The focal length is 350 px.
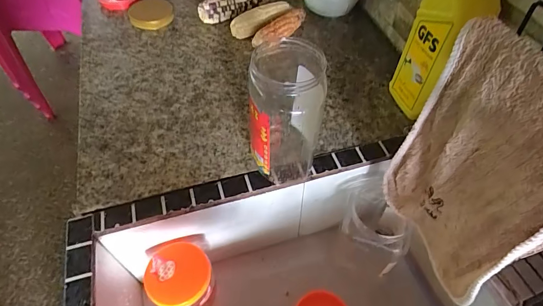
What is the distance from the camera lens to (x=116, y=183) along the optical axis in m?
0.499

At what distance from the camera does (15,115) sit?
4.876ft

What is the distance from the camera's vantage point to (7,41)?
46.67 inches

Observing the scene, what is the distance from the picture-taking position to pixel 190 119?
57.6 centimetres

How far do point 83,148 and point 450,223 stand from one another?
51.1 centimetres

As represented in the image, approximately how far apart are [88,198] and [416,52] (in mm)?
503

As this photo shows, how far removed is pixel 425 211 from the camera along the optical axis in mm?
438

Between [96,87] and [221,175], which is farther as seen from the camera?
[96,87]

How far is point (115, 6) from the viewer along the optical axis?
75.8 cm

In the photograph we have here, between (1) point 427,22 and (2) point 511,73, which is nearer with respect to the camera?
(2) point 511,73

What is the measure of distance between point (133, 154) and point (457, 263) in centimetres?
45.5

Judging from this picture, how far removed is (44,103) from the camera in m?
1.406

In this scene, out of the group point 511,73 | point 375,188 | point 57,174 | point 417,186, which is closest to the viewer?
point 511,73

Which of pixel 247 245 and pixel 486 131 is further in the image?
pixel 247 245

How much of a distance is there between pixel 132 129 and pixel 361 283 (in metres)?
0.449

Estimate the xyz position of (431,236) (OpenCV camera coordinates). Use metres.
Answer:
(0.200, 0.104, 0.443)

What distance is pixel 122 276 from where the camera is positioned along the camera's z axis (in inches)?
20.80

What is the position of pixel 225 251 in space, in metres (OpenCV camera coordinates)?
(-0.080, 0.169, 0.610)

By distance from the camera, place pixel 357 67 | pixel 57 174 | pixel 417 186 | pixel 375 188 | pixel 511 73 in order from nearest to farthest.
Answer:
pixel 511 73 → pixel 417 186 → pixel 375 188 → pixel 357 67 → pixel 57 174

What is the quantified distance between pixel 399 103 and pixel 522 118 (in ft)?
1.009

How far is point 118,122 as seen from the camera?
0.565 meters

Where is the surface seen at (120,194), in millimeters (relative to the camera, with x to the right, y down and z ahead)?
(-209, 57, 490)

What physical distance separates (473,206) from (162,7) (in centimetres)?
67.5
